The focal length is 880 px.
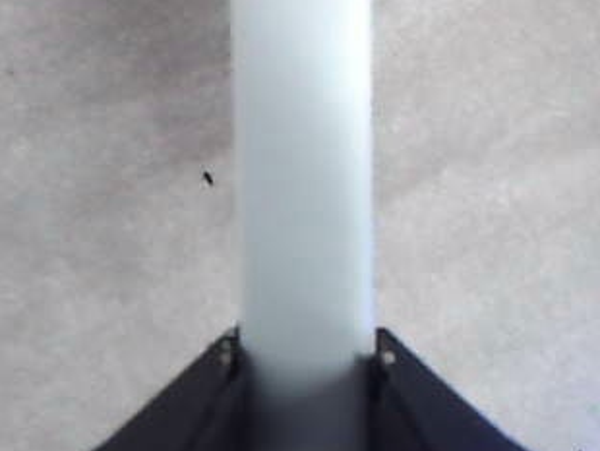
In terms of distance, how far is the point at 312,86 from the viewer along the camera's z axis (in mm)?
108

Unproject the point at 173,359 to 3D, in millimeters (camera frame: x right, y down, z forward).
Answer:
(-42, 44, 292)

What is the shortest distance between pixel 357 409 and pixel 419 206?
18.9cm

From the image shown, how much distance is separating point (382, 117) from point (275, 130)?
198 millimetres

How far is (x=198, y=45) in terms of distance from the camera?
0.305 m

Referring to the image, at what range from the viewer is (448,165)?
0.990ft

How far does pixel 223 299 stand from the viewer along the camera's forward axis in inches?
11.60

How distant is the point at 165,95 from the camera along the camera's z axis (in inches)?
11.92

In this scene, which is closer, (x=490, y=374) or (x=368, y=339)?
(x=368, y=339)

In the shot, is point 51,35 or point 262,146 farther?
point 51,35

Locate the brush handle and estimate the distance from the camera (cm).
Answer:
(297, 103), 10.9 cm

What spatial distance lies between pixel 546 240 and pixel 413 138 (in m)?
0.057

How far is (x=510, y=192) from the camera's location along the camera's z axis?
11.87 inches

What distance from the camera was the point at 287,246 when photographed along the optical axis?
112 millimetres

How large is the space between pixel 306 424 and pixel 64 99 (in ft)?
0.707

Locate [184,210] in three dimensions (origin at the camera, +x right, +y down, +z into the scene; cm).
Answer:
(-3.9, -0.5, 29.8)

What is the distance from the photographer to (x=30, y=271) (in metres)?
0.294
